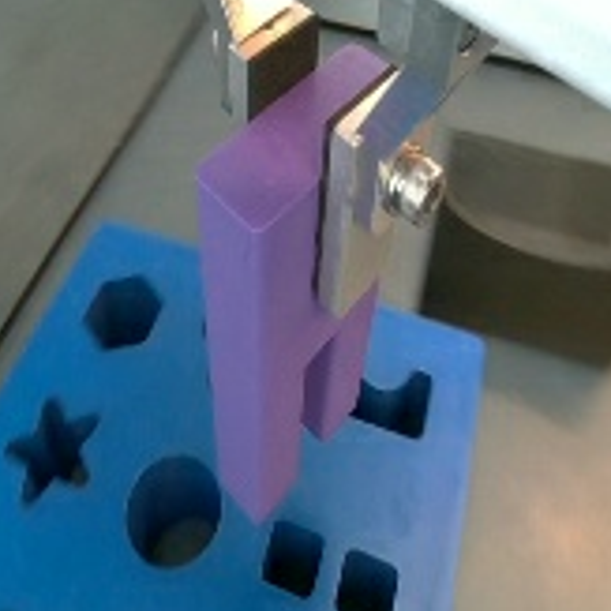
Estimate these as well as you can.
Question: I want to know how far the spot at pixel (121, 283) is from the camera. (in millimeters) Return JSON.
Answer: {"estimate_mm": 332}

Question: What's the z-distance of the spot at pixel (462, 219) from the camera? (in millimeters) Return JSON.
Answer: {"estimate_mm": 335}

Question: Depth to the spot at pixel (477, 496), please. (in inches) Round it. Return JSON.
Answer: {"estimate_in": 13}

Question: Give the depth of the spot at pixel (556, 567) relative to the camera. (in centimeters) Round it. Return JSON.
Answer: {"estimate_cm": 30}

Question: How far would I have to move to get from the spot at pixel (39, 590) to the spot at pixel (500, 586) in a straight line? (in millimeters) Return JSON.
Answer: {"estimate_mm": 220}

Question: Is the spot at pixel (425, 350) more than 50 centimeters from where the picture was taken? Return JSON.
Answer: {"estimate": false}

